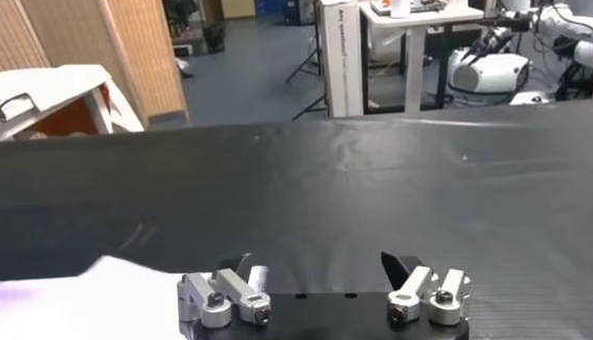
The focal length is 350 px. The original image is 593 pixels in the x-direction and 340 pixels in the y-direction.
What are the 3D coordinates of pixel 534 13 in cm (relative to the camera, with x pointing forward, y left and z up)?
(125.8, -87.6, 57.7)

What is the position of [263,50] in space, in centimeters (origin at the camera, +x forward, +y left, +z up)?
(442.4, 41.8, 151.0)

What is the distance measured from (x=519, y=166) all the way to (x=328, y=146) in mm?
231

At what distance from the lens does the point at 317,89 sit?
3.041m

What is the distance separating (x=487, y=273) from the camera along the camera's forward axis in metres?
0.271

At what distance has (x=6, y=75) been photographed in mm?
1108

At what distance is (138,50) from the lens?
2.366 metres

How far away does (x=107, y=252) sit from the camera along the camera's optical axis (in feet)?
1.132

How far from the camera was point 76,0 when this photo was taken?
1.900 meters

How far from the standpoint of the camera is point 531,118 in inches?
18.94

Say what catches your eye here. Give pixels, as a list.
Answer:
- shirt [68,312]

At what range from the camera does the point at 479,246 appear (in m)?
0.295

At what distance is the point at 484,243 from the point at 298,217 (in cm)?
17.4

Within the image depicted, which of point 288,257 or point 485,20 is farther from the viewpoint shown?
point 485,20

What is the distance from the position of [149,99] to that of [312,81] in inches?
56.62

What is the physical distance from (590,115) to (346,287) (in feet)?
1.469

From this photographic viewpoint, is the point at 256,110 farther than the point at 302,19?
No
